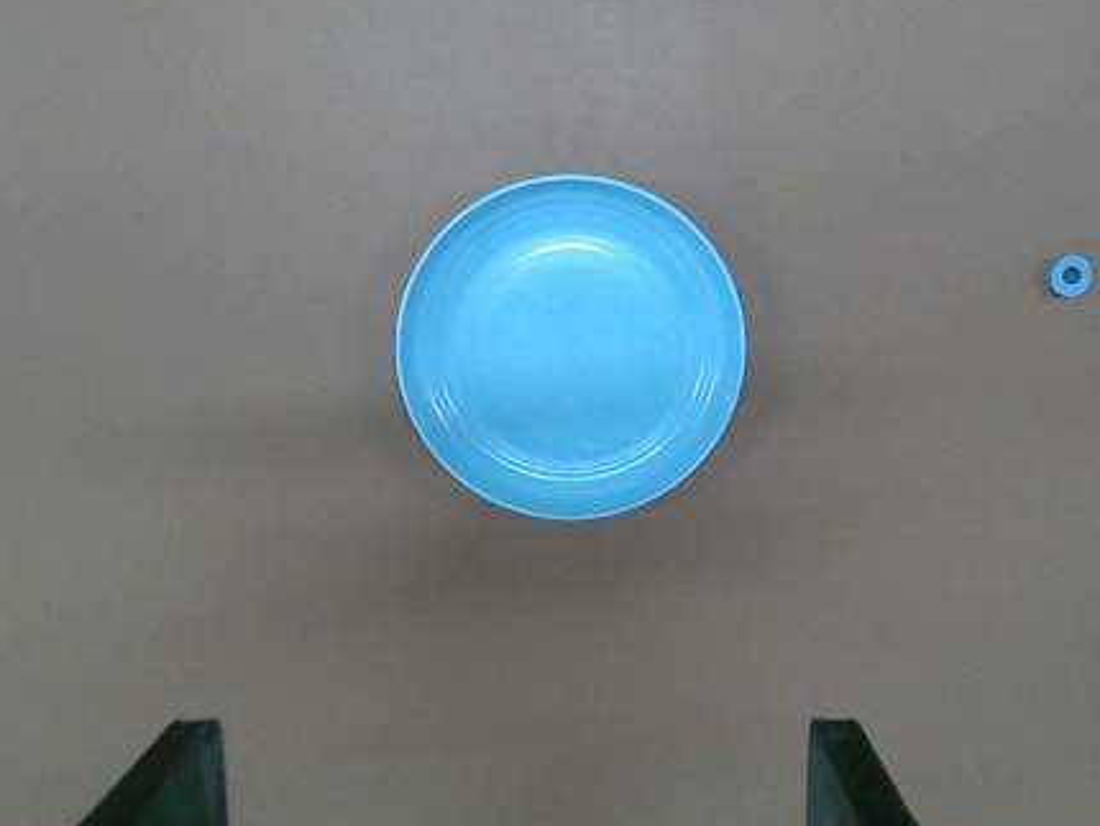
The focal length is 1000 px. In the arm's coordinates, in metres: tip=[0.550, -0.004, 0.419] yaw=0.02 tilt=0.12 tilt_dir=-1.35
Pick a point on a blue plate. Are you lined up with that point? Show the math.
Blue plate: at (569, 323)
Where the gripper would land: (545, 327)
Error right in the image: about 0.014 m
Error up in the image: about 0.002 m
Image right, in the arm's axes = (cos(yaw), sin(yaw)) = (cos(0.02), sin(0.02)) = (1.000, 0.020)
Image up, in the arm's axes = (-sin(yaw), cos(yaw)) = (-0.020, 1.000)
Move = error right * image right + error up * image up = 0.014 * (1.000, 0.020) + 0.002 * (-0.020, 1.000) = (0.014, 0.002) m
Goal = tip + move = (0.550, -0.004) + (0.014, 0.002) = (0.564, -0.002) m
Length of the move = sqrt(0.014^2 + 0.002^2) = 0.014 m
Lined up (within 0.02 m)? 0.014 < 0.02, so yes
